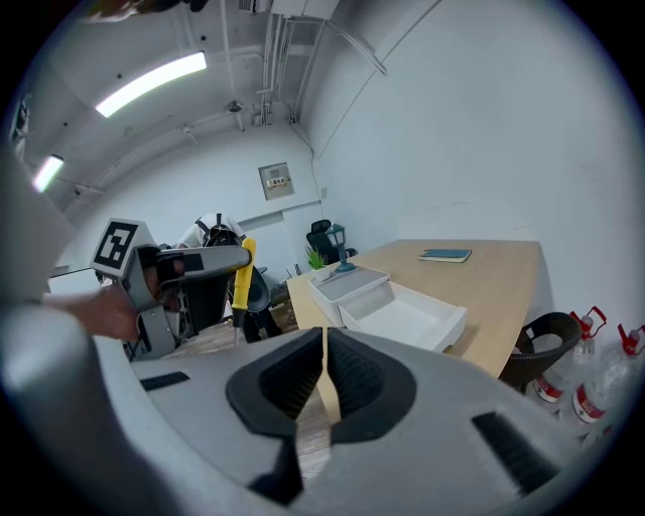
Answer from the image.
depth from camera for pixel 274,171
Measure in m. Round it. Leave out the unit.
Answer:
2.3
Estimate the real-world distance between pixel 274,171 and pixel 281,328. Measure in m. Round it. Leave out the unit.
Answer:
2.3
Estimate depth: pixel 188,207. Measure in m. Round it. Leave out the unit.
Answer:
1.9
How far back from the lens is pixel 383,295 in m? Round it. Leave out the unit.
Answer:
0.4
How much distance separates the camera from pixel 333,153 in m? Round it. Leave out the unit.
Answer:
1.8
